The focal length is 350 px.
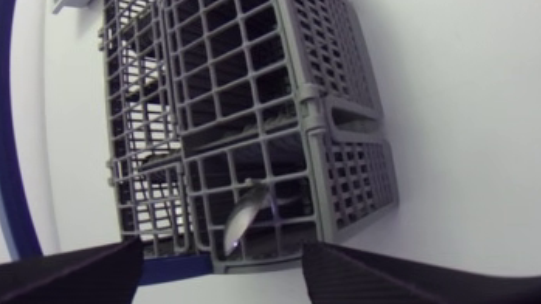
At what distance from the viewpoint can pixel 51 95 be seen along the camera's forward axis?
577 mm

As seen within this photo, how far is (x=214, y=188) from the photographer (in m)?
0.164

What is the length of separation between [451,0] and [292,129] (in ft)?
0.535

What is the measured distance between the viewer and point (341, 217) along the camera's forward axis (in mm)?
142

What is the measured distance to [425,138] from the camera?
0.718 ft

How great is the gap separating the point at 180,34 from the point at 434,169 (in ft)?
0.581

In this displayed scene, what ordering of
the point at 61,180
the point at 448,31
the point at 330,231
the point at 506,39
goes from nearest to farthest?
the point at 330,231
the point at 506,39
the point at 448,31
the point at 61,180

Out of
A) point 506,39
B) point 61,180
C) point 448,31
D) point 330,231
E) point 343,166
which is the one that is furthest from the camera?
point 61,180

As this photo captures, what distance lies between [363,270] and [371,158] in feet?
0.418

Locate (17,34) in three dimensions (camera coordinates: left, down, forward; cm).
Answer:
(53.8, -26.2, 58.8)

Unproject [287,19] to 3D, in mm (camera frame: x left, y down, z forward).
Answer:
(-8, -56, 141)

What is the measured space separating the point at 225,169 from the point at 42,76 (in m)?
0.669

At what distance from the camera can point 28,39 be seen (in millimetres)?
607

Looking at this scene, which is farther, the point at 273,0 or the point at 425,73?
the point at 425,73

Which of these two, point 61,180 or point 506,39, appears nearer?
point 506,39

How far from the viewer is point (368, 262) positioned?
0.071 metres

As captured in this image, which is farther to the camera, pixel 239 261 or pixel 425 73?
pixel 425 73

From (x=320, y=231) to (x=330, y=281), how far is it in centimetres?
4.5

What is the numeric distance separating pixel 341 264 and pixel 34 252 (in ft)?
0.334

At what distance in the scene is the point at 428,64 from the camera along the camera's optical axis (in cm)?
21.6

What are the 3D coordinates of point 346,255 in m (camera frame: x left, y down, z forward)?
(-0.019, 0.025, 0.081)

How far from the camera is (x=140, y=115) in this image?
8.12 inches

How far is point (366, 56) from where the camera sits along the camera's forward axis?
0.233 meters
